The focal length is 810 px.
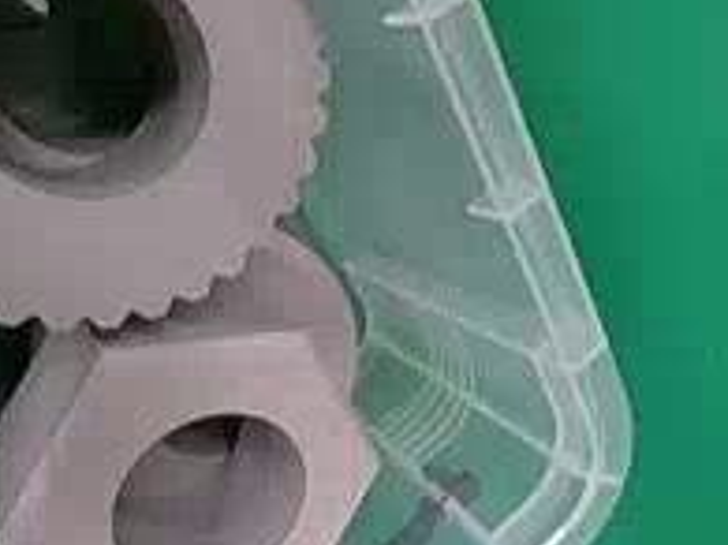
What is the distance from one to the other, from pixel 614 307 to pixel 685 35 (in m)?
0.137

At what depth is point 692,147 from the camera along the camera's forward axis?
1.312 ft

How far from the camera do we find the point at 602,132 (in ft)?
1.224

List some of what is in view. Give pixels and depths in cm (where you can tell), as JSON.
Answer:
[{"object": "toothed gear", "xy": [95, 251], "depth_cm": 17.7}, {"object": "clear bin", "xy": [576, 337]}]

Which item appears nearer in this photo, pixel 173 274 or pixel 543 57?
pixel 173 274

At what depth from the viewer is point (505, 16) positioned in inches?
13.17

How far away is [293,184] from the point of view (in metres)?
0.195

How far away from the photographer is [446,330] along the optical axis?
258 mm

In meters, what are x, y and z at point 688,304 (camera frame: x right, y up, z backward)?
(0.178, -0.017, -0.429)

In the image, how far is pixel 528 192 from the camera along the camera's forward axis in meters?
0.180

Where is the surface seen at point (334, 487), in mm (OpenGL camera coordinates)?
(-8, -59, -220)

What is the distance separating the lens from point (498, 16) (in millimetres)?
333

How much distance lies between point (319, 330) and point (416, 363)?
0.049 m

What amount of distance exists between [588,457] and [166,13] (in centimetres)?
15.5

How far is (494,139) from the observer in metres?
0.173

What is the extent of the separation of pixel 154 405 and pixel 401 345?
12.8 centimetres

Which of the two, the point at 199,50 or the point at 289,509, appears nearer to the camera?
the point at 199,50

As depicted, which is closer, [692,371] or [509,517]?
[509,517]
